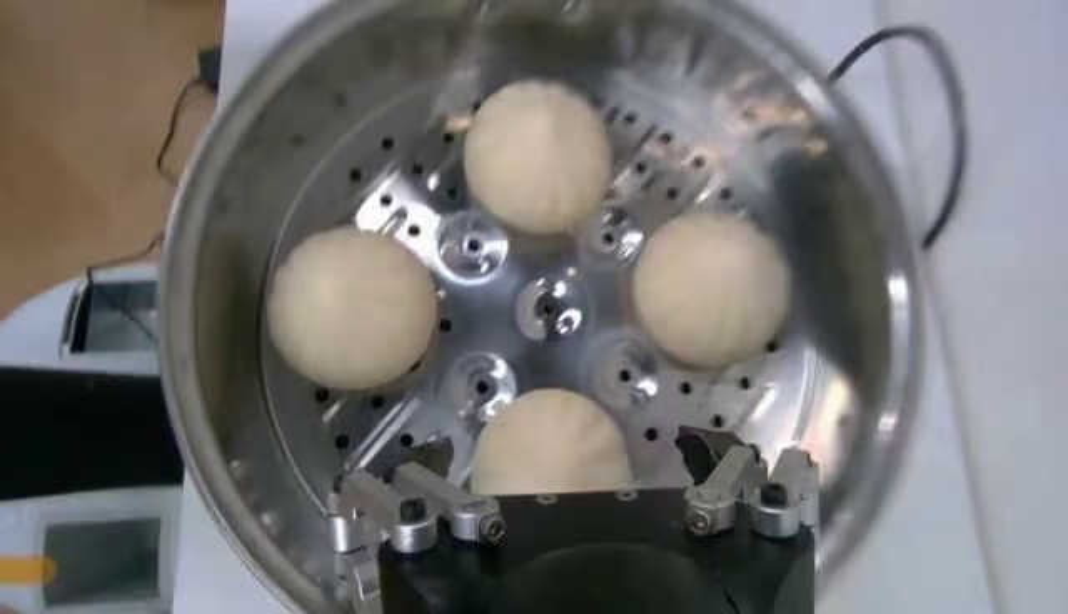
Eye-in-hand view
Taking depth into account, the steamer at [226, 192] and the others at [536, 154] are 13.5 cm apart.
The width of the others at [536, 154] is 7.2 cm.
